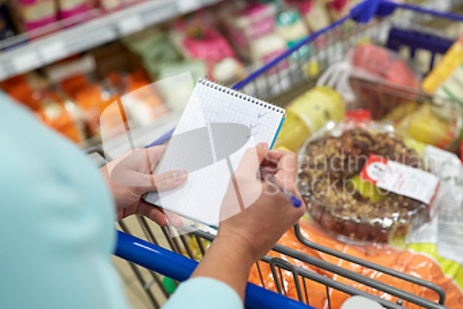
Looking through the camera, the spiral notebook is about 0.759 meters away.
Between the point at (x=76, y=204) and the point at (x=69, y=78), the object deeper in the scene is the point at (x=69, y=78).
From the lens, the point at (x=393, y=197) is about 0.931 meters away.
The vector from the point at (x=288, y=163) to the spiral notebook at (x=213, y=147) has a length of 0.100 meters.
